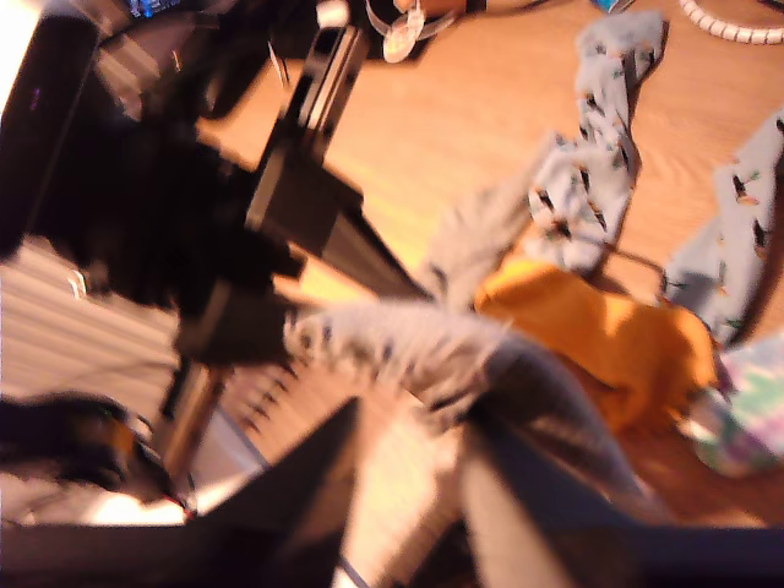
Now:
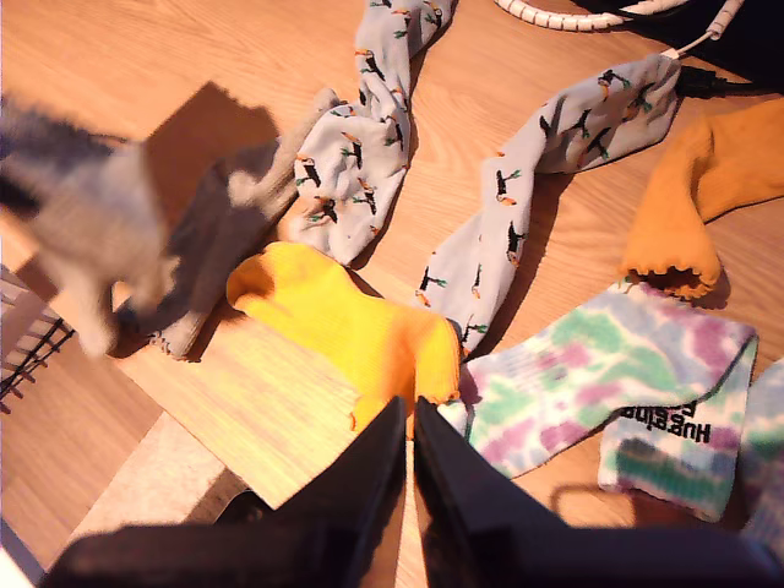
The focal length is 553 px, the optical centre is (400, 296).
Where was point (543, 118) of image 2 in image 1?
[779, 120]
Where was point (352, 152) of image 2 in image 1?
[580, 180]
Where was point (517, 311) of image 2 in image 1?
[767, 309]
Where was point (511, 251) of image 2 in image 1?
[759, 247]
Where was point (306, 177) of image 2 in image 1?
[542, 206]
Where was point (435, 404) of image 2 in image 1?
[692, 395]
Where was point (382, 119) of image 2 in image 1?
[610, 147]
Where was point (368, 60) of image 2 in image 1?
[588, 101]
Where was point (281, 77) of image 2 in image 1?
[504, 128]
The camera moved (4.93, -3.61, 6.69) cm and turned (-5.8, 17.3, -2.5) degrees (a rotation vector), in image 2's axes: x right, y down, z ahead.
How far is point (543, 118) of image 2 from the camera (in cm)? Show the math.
Match in image 1: (779, 120)
Lens distortion: small
Without the rotation = (779, 120) rotated by (5.8, -17.3, 2.5) degrees = (586, 98)
Parallax in x = 586 - 543 = 43 px
Pixels from centre = 586 - 400 = 186 px
Depth = (focal length · move right - pixels from centre · move ahead) / parallax = (553 · 4.93 - 186 · 6.69) / 43 = (2726.29 - 1244.34) / 43 = 1481.95 / 43 = 34.5 cm
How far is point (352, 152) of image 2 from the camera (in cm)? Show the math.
Match in image 1: (580, 180)
Lens distortion: small
Without the rotation = (580, 180) rotated by (5.8, -17.3, 2.5) degrees = (415, 132)
Parallax in x = 415 - 352 = 63 px
Pixels from centre = 415 - 400 = 15 px
Depth = (focal length · move right - pixels from centre · move ahead) / parallax = (553 · 4.93 - 15 · 6.69) / 63 = (2726.29 - 100.35) / 63 = 2625.94 / 63 = 41.7 cm
